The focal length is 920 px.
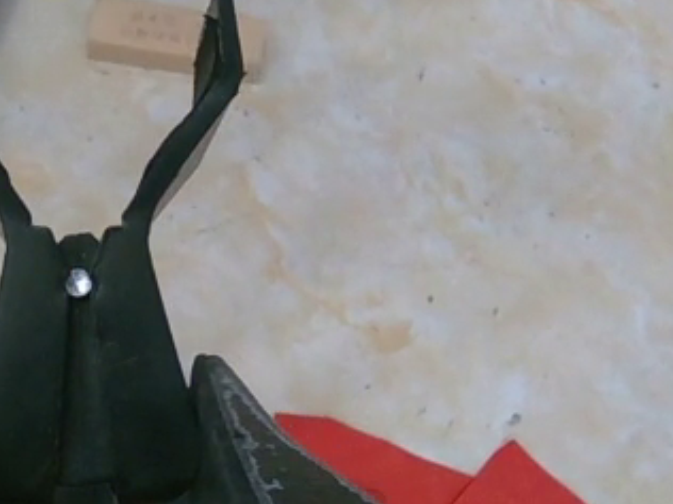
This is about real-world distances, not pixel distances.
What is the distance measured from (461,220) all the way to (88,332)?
0.989ft

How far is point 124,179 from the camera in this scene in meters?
0.375

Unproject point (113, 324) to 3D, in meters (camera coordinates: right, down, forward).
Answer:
(-0.031, 0.010, 0.126)

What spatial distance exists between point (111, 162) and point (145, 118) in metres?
0.026

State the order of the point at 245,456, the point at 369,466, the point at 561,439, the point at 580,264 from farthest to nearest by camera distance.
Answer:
the point at 580,264 > the point at 561,439 > the point at 369,466 > the point at 245,456

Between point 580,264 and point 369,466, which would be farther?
point 580,264

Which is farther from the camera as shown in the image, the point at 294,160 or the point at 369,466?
the point at 294,160

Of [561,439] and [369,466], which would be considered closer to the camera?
[369,466]

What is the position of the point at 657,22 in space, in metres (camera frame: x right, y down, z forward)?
(0.147, -0.110, 0.482)

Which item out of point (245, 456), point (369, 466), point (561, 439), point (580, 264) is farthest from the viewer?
point (580, 264)

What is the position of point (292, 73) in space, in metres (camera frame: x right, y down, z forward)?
(-0.021, -0.080, 0.417)

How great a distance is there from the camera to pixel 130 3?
390 mm

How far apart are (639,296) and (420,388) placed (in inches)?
4.22

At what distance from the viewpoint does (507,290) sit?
40.6 centimetres

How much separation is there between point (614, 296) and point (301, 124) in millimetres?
148

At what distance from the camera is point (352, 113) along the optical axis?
16.41 inches

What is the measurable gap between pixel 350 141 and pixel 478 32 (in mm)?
89

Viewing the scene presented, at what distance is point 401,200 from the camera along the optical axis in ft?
1.337

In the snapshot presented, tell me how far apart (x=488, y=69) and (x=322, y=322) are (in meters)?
0.150

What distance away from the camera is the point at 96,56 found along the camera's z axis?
38.8 cm

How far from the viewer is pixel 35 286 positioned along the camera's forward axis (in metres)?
0.125

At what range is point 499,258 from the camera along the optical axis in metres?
0.411

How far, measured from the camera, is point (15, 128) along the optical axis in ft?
1.212
